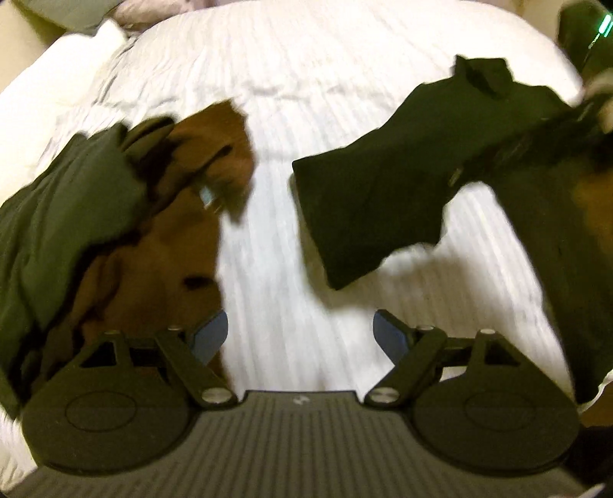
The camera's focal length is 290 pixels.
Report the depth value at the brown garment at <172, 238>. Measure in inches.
9.6 inches
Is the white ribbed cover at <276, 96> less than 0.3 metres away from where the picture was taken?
no
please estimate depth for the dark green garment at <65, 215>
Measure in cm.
15.2 centimetres
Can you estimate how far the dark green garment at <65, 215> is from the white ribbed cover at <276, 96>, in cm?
41.2 centimetres
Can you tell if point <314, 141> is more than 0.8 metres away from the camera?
no
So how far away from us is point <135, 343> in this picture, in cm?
8.0 centimetres
